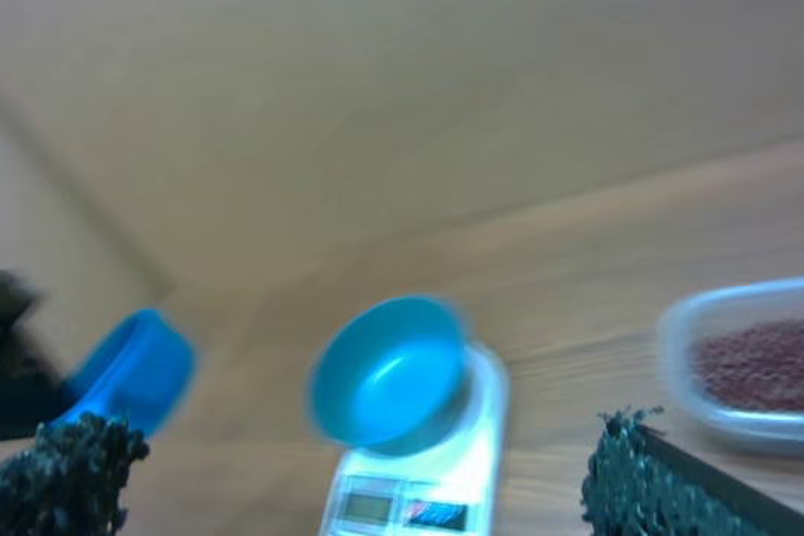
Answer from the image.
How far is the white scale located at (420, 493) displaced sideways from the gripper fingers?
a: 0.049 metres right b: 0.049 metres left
a
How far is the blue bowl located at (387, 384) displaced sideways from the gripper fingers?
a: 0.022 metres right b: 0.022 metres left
a
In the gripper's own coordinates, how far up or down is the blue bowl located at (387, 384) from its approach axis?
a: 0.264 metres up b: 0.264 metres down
b
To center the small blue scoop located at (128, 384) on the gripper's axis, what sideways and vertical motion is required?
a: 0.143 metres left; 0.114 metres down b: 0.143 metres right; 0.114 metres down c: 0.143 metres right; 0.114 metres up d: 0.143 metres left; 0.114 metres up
a
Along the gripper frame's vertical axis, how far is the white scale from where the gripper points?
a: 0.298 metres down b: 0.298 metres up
a
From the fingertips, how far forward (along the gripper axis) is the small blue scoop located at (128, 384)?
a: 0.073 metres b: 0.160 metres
b
